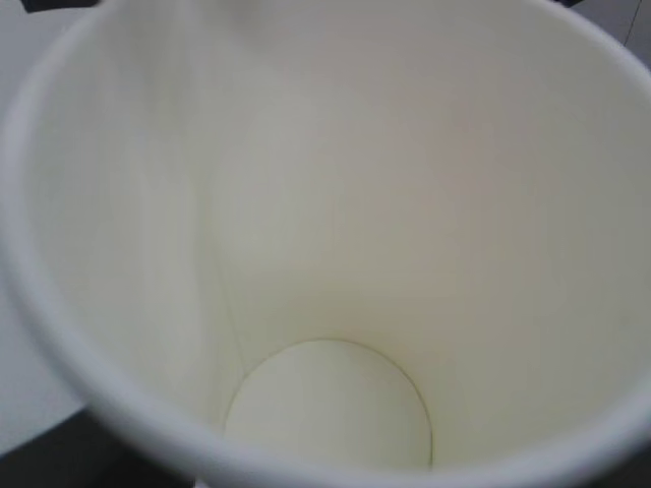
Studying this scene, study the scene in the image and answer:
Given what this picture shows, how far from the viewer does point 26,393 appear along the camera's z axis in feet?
1.014

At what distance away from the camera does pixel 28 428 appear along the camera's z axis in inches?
11.46
